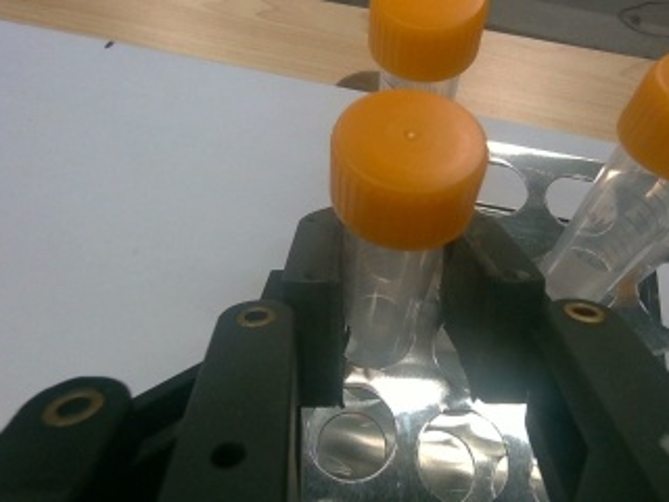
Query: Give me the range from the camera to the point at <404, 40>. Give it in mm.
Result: 76 mm
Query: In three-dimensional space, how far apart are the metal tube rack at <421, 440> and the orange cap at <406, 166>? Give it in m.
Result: 0.066 m
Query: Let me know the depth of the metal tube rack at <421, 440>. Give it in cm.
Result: 9.2 cm
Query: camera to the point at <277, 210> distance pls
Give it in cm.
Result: 21.1 cm
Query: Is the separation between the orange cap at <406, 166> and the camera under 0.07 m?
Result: Yes
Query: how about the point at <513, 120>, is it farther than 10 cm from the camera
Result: Yes
